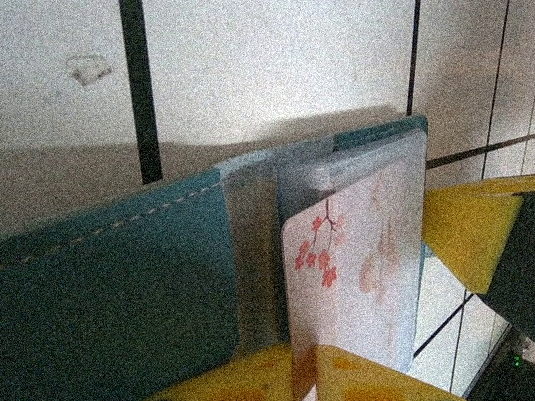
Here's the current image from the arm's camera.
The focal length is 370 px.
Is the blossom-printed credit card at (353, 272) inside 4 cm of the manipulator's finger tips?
Yes
